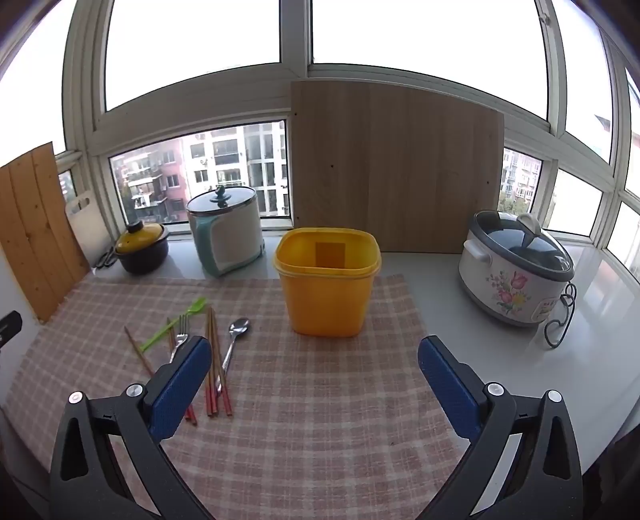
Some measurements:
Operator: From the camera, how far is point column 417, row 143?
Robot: 47.8 centimeters
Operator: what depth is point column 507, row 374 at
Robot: 28.7 centimeters
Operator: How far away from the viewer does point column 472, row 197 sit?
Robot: 52.2 centimeters
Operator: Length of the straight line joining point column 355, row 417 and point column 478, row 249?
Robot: 34.5 centimeters
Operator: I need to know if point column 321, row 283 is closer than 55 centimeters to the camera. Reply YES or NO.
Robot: YES
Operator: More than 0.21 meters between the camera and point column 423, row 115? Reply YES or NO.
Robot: YES
